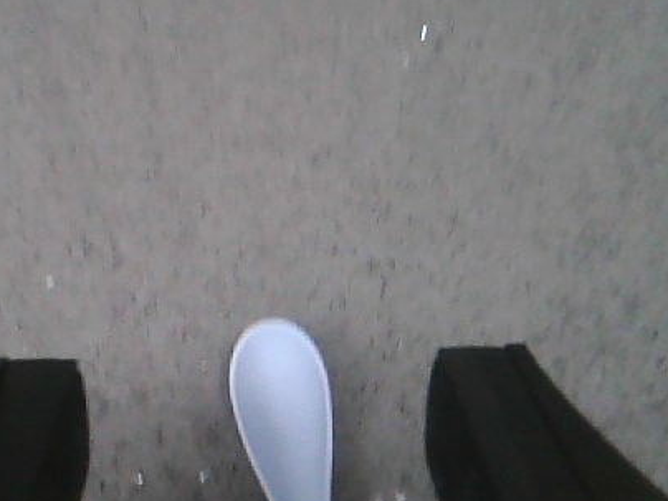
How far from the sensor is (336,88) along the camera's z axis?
0.378 meters

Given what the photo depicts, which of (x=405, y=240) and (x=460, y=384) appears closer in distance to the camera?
(x=460, y=384)

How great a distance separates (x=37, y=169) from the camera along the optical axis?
351 mm

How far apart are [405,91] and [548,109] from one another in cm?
6.3

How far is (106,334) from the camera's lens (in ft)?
1.039

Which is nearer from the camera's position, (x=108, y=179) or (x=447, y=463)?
(x=447, y=463)

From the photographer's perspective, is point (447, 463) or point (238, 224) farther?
point (238, 224)

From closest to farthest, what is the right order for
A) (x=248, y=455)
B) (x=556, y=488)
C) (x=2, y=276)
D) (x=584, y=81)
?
1. (x=556, y=488)
2. (x=248, y=455)
3. (x=2, y=276)
4. (x=584, y=81)

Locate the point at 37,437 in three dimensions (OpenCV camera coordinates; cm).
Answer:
(-3.3, 2.1, 9.0)

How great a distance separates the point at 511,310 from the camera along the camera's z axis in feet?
1.077

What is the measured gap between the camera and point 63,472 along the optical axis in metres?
0.097

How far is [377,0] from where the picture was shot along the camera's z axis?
1.325 feet

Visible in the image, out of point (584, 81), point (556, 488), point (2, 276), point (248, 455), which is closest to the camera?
point (556, 488)

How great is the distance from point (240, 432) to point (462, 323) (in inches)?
3.78

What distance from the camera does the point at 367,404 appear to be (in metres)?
0.309

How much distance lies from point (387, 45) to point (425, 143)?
0.059 metres

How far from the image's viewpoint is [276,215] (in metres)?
0.344

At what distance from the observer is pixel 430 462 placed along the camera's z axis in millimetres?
114

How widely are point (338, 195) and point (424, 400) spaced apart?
0.305 feet

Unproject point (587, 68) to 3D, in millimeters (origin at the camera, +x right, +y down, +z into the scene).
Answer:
(115, -84, 385)

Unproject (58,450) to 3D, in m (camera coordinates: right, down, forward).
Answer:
(-0.032, 0.023, 0.094)

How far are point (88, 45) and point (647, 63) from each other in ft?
0.860

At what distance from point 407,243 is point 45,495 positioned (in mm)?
262
